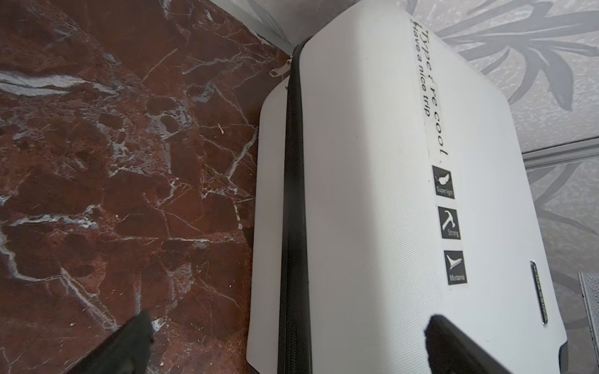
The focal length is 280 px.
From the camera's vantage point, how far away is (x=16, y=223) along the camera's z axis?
21.1 centimetres

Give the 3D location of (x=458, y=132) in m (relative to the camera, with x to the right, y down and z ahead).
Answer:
(0.137, -0.045, 0.248)

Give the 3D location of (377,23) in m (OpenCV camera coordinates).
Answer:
(0.063, -0.125, 0.226)

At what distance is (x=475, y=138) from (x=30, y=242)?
38.7 centimetres

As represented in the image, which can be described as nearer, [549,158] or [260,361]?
[260,361]

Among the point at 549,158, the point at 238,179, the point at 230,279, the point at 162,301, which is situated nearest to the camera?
the point at 162,301

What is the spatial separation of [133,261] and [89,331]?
0.190 ft

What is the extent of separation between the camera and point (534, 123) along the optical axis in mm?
639

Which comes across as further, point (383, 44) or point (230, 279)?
point (230, 279)

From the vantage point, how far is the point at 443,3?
39.0 cm

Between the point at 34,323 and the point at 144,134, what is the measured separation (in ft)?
0.554

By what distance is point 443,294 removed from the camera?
0.192 m

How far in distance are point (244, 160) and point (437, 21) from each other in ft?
1.132

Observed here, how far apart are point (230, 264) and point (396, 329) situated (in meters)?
0.198

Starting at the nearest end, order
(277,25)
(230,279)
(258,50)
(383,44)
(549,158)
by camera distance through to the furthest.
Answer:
1. (383,44)
2. (230,279)
3. (258,50)
4. (277,25)
5. (549,158)

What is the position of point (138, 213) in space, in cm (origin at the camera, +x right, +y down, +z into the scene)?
(-15.5, 2.4, 26.7)

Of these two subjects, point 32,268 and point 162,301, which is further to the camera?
point 162,301

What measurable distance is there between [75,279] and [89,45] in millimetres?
203

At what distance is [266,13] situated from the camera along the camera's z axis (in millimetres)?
417

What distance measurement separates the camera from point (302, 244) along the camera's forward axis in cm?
22.6

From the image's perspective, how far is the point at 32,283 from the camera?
213 millimetres

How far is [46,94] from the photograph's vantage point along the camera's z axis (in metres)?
0.233

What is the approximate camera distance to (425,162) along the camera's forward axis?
0.207 metres
